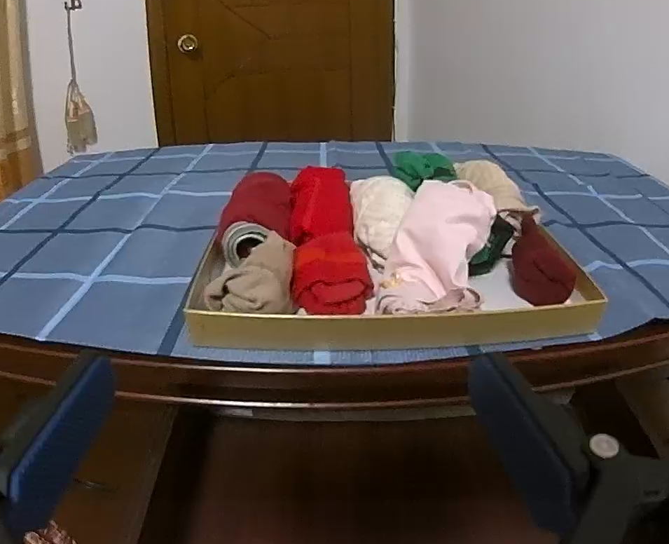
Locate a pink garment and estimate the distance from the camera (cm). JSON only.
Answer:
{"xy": [436, 245], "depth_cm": 30.4}

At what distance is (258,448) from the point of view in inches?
15.11

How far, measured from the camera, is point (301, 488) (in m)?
0.349

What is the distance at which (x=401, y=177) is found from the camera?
15.92 inches

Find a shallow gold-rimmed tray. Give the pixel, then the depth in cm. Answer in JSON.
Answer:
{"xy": [394, 326], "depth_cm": 27.3}

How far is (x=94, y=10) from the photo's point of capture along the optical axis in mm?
1029

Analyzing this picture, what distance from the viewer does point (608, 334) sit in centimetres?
28.8

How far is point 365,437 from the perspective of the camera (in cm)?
40.0

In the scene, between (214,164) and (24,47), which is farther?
(24,47)

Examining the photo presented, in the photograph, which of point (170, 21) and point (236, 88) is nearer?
point (170, 21)

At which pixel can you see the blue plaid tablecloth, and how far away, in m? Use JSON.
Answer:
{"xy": [58, 238], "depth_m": 0.417}

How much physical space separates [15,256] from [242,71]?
46.36 inches

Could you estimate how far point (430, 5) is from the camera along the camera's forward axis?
131.3cm

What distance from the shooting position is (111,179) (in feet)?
1.939

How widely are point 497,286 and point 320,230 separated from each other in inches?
6.30

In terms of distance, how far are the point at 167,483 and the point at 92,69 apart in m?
1.349

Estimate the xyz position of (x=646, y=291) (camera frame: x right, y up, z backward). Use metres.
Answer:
(0.294, -0.026, -0.325)

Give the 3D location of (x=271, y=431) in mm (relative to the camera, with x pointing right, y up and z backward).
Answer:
(-59, -159, -402)

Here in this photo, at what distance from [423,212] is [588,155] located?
26.93 inches

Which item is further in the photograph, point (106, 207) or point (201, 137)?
point (201, 137)

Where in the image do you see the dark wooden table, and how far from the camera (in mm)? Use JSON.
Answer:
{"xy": [303, 389], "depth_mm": 298}
